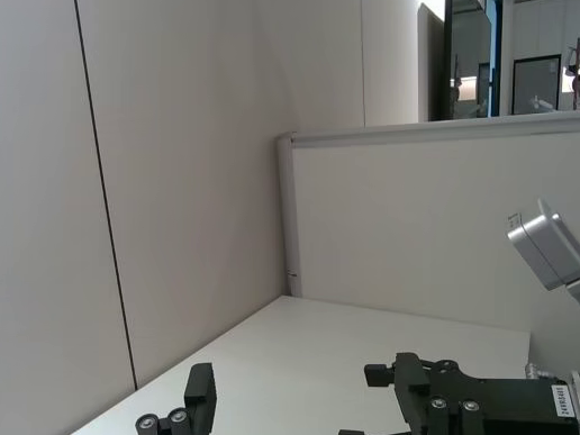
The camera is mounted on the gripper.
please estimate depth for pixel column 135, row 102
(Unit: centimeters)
61.2 centimetres

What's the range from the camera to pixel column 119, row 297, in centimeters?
61.6 centimetres

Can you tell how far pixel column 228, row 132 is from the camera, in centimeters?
78.8 centimetres

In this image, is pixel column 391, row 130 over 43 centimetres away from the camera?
yes

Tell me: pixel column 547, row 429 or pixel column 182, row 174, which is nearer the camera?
pixel column 547, row 429

